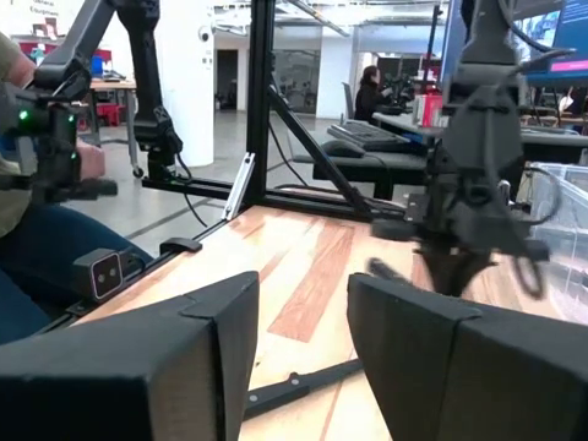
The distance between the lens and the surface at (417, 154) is 1134mm.
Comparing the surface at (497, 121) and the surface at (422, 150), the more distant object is the surface at (422, 150).
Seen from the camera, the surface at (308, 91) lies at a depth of 4710mm.
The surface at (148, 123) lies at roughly 847mm from the camera.
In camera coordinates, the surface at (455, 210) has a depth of 433mm.
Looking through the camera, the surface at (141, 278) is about 492mm away.
